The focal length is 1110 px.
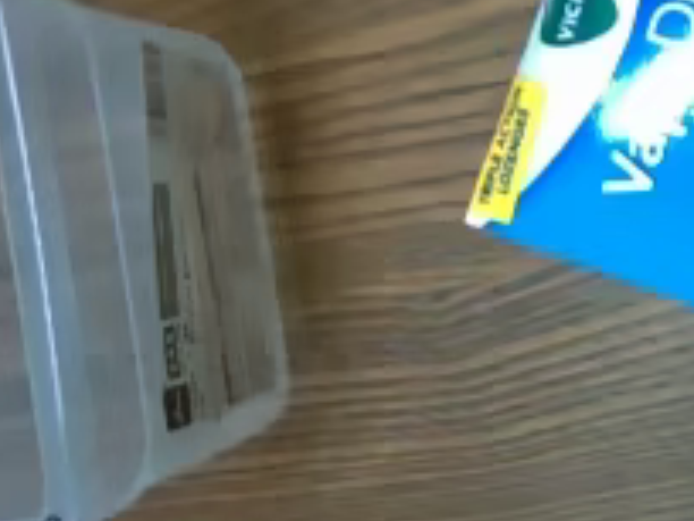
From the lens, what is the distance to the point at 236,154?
0.30m

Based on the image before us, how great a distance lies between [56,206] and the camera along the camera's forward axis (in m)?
0.23

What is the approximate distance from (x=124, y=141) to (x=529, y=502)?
0.14m

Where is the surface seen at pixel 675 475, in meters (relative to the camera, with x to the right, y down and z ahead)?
(0.083, 0.055, 0.273)

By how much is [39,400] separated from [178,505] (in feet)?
0.41

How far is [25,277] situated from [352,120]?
11.0cm

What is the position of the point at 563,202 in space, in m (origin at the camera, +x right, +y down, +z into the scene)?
(0.050, -0.013, 0.250)

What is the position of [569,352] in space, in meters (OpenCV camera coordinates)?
(0.058, 0.024, 0.284)

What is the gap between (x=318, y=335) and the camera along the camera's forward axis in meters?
0.32

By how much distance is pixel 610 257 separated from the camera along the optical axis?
24.7 cm

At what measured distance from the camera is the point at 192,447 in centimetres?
27.0

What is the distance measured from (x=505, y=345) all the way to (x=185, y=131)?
0.10 meters

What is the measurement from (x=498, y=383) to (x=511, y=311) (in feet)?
0.06

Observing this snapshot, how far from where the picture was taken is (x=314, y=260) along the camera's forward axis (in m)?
0.32

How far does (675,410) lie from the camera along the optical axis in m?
0.27

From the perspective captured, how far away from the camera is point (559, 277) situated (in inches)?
11.17

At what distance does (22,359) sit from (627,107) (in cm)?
21.4

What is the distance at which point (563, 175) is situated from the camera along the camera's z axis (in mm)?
249
